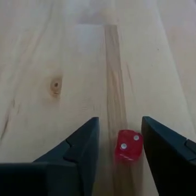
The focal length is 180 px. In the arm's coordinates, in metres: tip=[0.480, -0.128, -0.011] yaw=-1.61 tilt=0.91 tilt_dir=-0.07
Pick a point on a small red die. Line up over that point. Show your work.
Small red die: at (128, 145)
Spot straight below the gripper: (123, 127)
Error right in the picture ≈ 0.001 m
Error up in the picture ≈ -0.015 m
Picture right, in the arm's axes = (cos(yaw), sin(yaw)) = (cos(-1.61), sin(-1.61)) = (-0.039, -0.999)
Picture up, in the arm's axes = (-sin(yaw), cos(yaw)) = (0.999, -0.039)
Move = error right × picture right + error up × picture up = 0.001 × (-0.039, -0.999) + (-0.015) × (0.999, -0.039) = (-0.015, 0.000) m
Goal = tip + move = (0.480, -0.128) + (-0.015, 0.000) = (0.465, -0.128) m
Distance to move = √((-0.015)² + 0.000²) = 0.015 m
Lined up to begin with (within 0.02 m)? 0.015 < 0.02, so yes
